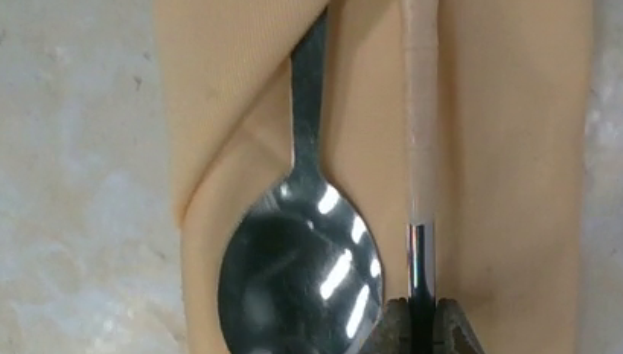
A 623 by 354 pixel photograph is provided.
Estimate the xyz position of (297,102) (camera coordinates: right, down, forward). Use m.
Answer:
(-0.002, -0.015, 0.140)

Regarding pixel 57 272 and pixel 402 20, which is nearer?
pixel 402 20

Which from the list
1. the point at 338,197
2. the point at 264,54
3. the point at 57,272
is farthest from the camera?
the point at 57,272

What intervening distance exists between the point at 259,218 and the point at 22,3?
2.70 inches

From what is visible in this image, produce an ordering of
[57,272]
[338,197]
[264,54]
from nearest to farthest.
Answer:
[264,54] → [338,197] → [57,272]

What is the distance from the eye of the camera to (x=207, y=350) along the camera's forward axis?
0.523ft

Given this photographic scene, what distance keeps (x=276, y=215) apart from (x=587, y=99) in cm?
7.1

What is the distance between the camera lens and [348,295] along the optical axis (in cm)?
14.8

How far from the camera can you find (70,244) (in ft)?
0.59

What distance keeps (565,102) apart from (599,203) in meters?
0.03

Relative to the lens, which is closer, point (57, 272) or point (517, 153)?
point (517, 153)

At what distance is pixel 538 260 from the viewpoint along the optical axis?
0.467 ft

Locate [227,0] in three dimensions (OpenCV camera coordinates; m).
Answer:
(-0.014, -0.031, 0.123)

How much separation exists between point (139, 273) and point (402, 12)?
96 mm

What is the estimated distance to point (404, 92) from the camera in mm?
135

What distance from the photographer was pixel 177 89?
0.449ft

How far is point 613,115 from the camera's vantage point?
0.14 meters

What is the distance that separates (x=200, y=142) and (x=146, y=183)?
0.113ft

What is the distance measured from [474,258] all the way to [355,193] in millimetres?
30

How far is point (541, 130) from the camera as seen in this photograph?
133mm

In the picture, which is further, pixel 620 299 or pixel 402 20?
pixel 620 299

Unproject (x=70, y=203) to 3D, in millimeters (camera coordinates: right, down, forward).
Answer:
(-57, 7, 174)

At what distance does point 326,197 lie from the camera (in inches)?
5.78
